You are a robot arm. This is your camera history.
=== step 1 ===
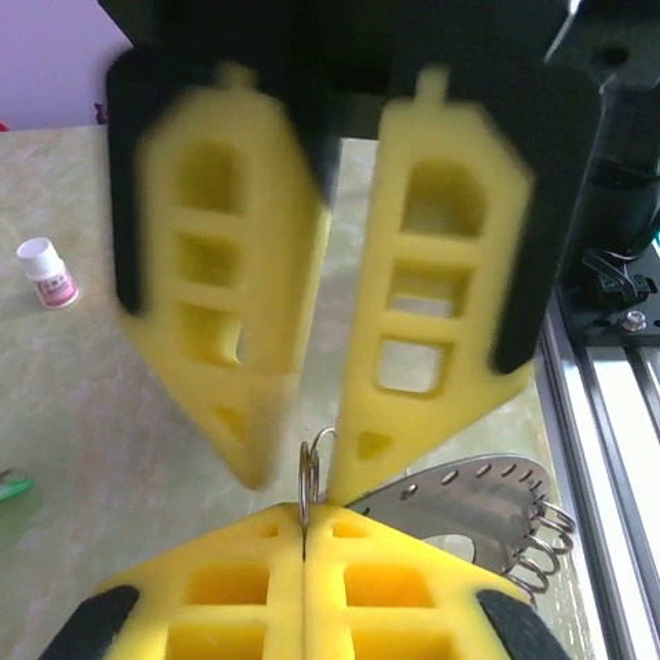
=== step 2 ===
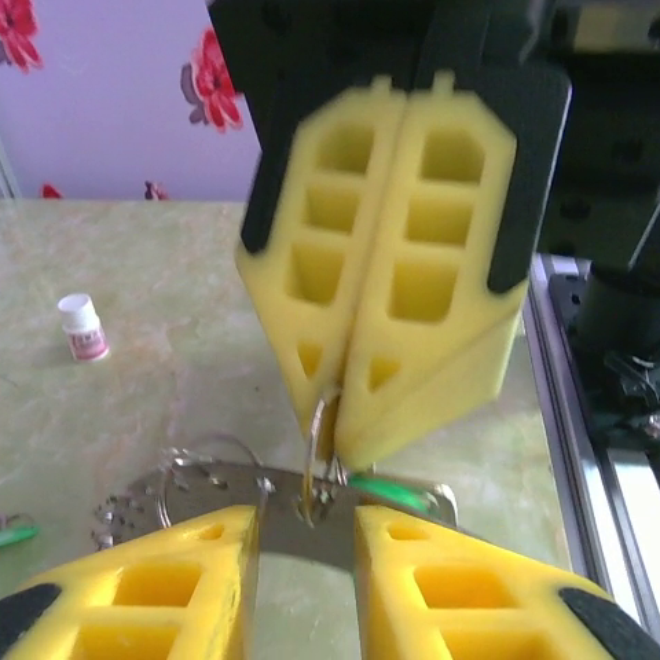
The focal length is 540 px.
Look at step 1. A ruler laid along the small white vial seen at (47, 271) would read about 58 mm.
